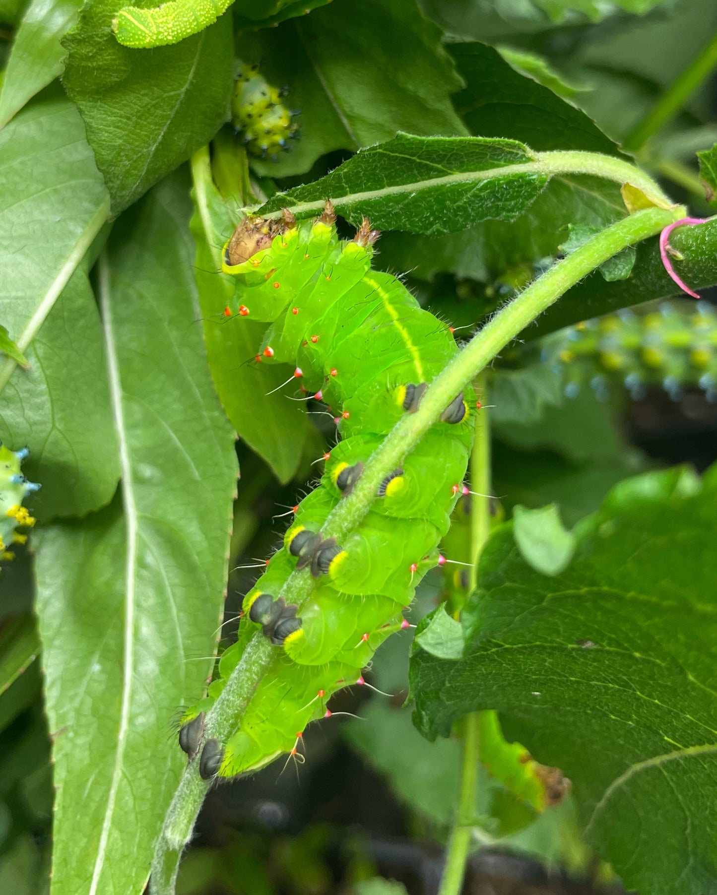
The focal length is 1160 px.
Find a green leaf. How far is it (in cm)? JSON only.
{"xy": [241, 346], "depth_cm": 15.2}
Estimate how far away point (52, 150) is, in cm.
15.1
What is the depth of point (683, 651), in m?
0.119
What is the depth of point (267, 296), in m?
0.146
